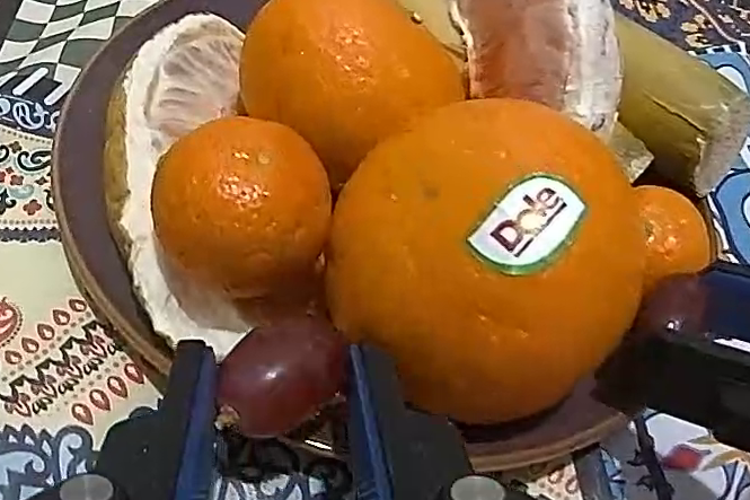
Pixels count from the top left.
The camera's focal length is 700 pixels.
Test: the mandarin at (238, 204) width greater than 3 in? No
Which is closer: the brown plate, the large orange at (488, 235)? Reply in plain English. Between the brown plate and the large orange at (488, 235), the one that comes first in depth is the large orange.
